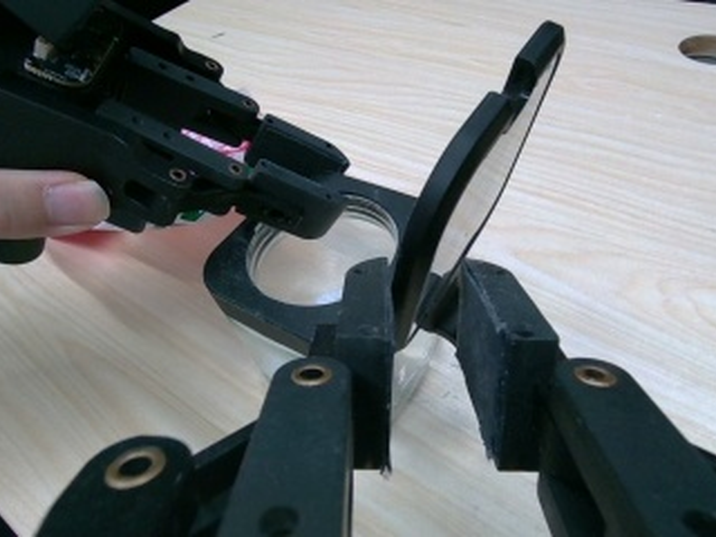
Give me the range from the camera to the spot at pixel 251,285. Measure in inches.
6.9 inches
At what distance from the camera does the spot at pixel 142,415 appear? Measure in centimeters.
24.2 centimeters
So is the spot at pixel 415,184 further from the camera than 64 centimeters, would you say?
No
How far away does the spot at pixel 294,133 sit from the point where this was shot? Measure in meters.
0.196 meters
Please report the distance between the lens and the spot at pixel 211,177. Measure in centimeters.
16.9 centimeters
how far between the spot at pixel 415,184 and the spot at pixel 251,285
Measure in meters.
0.174 meters
